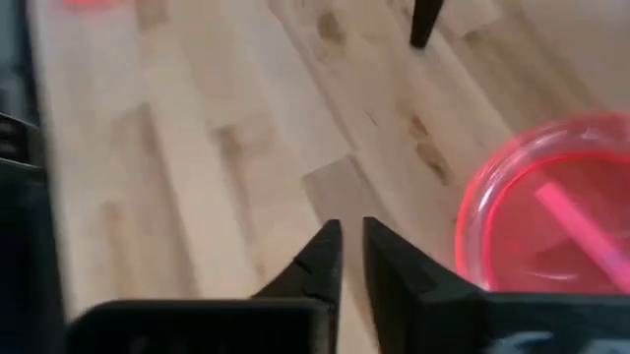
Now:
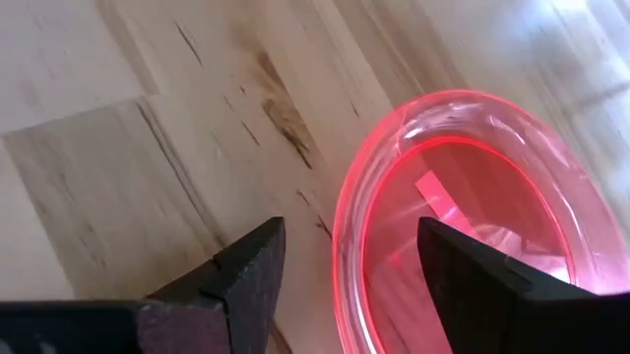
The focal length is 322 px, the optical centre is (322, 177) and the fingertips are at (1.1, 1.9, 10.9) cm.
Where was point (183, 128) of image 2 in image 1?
[372, 168]
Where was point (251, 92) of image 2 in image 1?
[408, 142]
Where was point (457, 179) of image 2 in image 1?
[581, 188]
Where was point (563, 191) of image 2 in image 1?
out of view
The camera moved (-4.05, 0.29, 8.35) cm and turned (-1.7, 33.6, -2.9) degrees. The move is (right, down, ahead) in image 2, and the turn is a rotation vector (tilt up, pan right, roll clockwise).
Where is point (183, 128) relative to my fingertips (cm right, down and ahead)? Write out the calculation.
Same point in image 1: (372, 168)
Lens distortion: small
With the camera's turn undone = (372, 168) rotated by (1.7, -33.6, 2.9) degrees = (174, 154)
Shift in y = 154 − 128 = 26 px
Pixels from centre = 154 − 177 = -23 px
Depth = (focal length × move down − pixels from centre × move ahead) / shift = (322 × 0.29 − (-23) × 8.35) / 26 = (93.38 − (-192.05)) / 26 = 285.43 / 26 = 11.0 cm
Right of the camera = (x − centre x) × depth / focal length = (183 − 322) × 11.0 / 322 = -4.7 cm
Down from the camera = (y − centre y) × depth / focal length = (128 − 177) × 11.0 / 322 = -1.7 cm
Offset = (right, down, depth) − fingertips = (-4.7, -1.7, 11.0) − (1.1, 1.9, 10.9) = (-5.8, -3.6, 0.1) cm
Between the fingers? no
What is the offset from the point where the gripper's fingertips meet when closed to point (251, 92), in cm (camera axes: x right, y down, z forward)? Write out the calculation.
Same point in image 1: (408, 142)
Lens distortion: small
With the camera's turn undone = (408, 142) rotated by (1.7, -33.6, 2.9) degrees = (215, 131)
Shift in y = 131 − 92 = 39 px
Pixels from centre = 131 − 177 = -46 px
Depth = (focal length × move down − pixels from centre × move ahead) / shift = (322 × 0.29 − (-46) × 8.35) / 39 = (93.38 − (-384.1)) / 39 = 477.48 / 39 = 12.2 cm
Right of the camera = (x − centre x) × depth / focal length = (251 − 322) × 12.2 / 322 = -2.7 cm
Down from the camera = (y − centre y) × depth / focal length = (92 − 177) × 12.2 / 322 = -3.2 cm
Offset = (right, down, depth) − fingertips = (-2.7, -3.2, 12.2) − (1.1, 1.9, 10.9) = (-3.8, -5.1, 1.3) cm
Between the fingers? no
